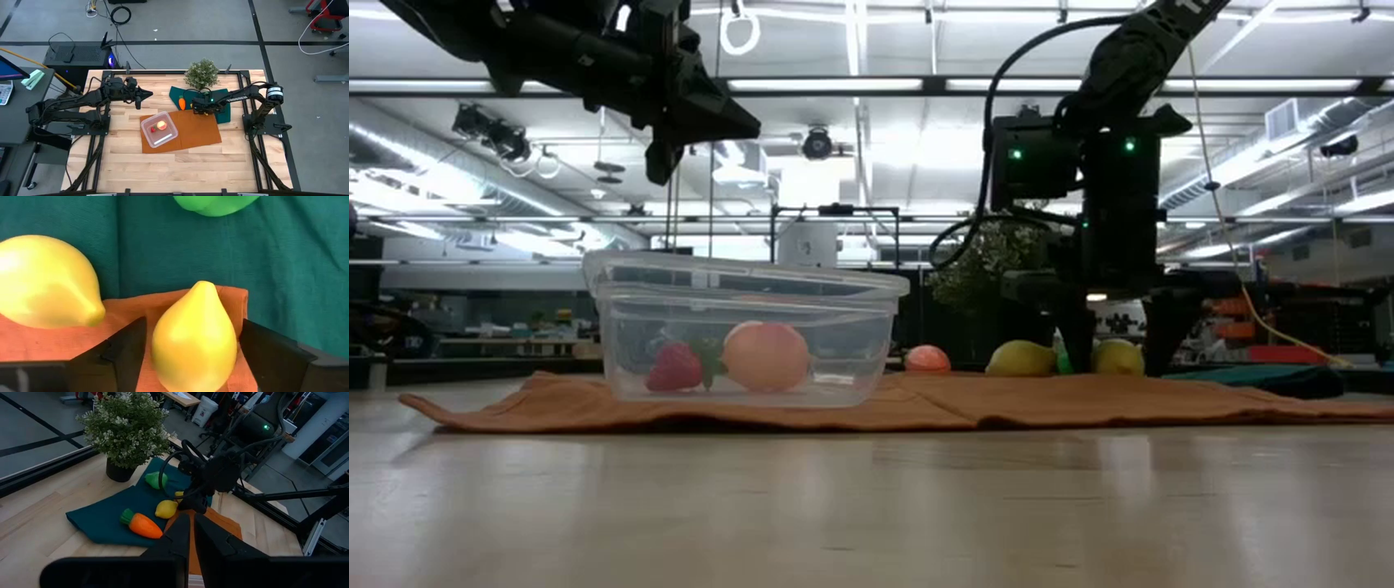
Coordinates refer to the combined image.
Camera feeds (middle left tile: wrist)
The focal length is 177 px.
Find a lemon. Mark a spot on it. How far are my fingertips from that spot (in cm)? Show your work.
Where the fingertips would meet: at (190, 325), depth ~ 10.9 cm
Lemon: at (194, 342), depth ~ 7.6 cm
Forward = object depth - fingertip depth = 7.6 - 10.9 = -3.3 cm
Right of the fingertips ~ -0.1 cm
Down from the fingertips ~ 0.2 cm
Straight-line distance = sqrt(forward**2 + right**2 + down**2) = sqrt((-3.3)**2 + (-0.1)**2 + 0.2**2) = 3.3 cm
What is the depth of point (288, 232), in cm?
10.2
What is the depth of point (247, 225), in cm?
10.1
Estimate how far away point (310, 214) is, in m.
0.101
